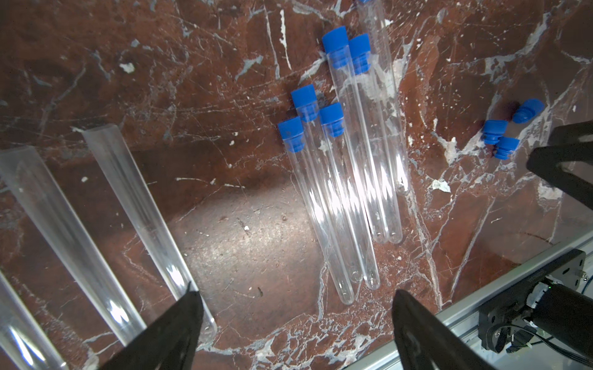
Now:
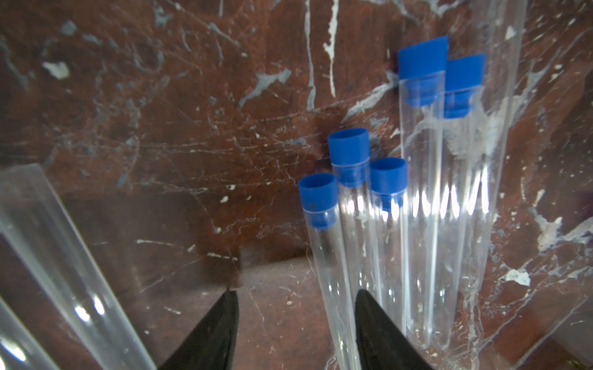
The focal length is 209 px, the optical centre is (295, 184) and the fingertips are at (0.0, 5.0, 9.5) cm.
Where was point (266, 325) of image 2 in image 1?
[271, 241]
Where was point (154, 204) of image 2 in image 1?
[187, 150]
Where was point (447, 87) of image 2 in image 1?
[352, 55]
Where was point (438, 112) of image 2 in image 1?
[351, 70]
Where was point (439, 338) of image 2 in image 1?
[398, 242]
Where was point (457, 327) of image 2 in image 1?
[410, 232]
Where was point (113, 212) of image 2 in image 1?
[160, 158]
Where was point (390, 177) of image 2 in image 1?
[331, 110]
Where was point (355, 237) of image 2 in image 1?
[321, 163]
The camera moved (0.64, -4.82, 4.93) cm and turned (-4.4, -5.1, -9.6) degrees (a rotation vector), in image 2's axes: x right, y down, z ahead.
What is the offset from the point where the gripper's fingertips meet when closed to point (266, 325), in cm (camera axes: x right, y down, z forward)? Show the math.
Match in image 1: (271, 241)
Lens distortion: small
Corrected for the turn = (271, 241) rotated by (4.4, 5.1, 9.6) degrees = (282, 221)
Parallax in y = 221 - 325 = -104 px
Pixels from centre = 221 - 184 = 37 px
Depth = (focal length * move down - pixels from centre * move ahead) / parallax = (209 * (-4.82) - 37 * 4.93) / (-104) = (-1007.38 - 182.41) / (-104) = -1189.79 / (-104) = 11.4 cm
Right of the camera: about -1.6 cm
Down from the camera: about 7.3 cm
From the fingertips = (right, down, depth) - fingertips = (-1.6, 7.3, 11.4) - (0.0, 5.0, 9.5) = (-1.6, 2.3, 1.9) cm
Is that point where the fingertips would close? no
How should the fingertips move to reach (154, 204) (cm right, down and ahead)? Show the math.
Match in image 1: (187, 150)
Lens distortion: small
Corrected for the turn = (187, 150) rotated by (4.4, 5.1, 9.6) degrees = (216, 119)
Parallax in y = 119 - 204 = -85 px
Pixels from centre = 119 - 184 = -65 px
Depth = (focal length * move down - pixels from centre * move ahead) / parallax = (209 * (-4.82) - (-65) * 4.93) / (-85) = (-1007.38 - (-320.45)) / (-85) = -686.93 / (-85) = 8.1 cm
Right of the camera = (x - centre x) * depth / focal length = (154 - 295) * 8.1 / 209 = -5.5 cm
Down from the camera = (y - centre y) * depth / focal length = (204 - 184) * 8.1 / 209 = 0.8 cm
From the fingertips = (right, down, depth) - fingertips = (-5.5, 0.8, 8.1) - (0.0, 5.0, 9.5) = (-5.5, -4.2, -1.4) cm
Is that point where the fingertips would close? no
